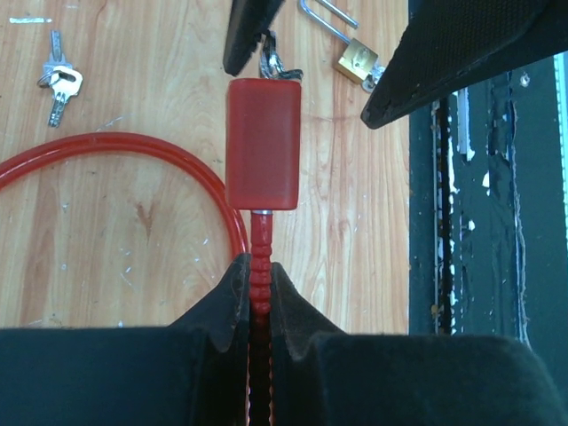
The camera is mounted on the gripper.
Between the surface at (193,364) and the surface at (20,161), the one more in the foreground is the surface at (193,364).
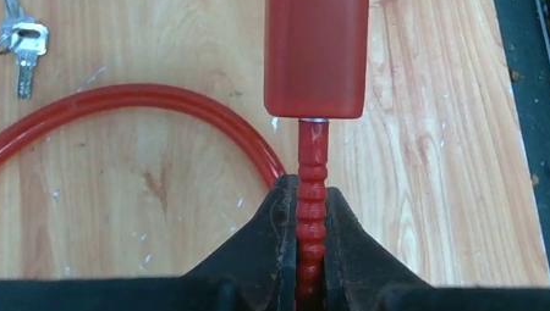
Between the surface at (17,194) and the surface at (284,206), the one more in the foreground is the surface at (284,206).
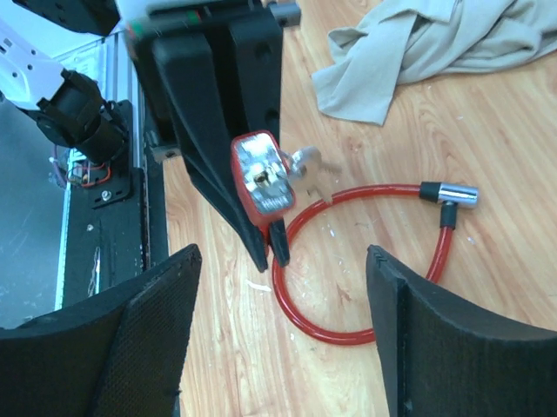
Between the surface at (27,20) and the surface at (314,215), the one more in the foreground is the surface at (314,215).
